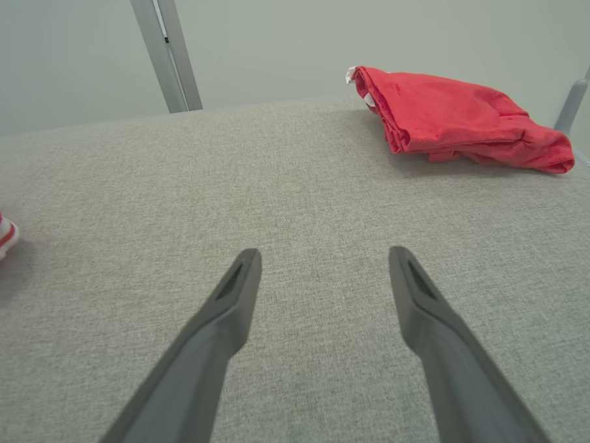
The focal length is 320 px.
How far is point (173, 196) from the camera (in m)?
0.240
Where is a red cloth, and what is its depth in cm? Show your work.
Location: (453, 119)
Edges: (372, 110), (565, 136)
Span in pixels = sqrt((565 - 372)^2 + (136 - 110)^2) = 195 px
Physical span: about 15.7 cm
Depth = focal length * physical span / span in pixels = 320 * 15.7 / 195 = 25.8 cm
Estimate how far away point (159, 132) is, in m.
0.325
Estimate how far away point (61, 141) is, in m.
0.328
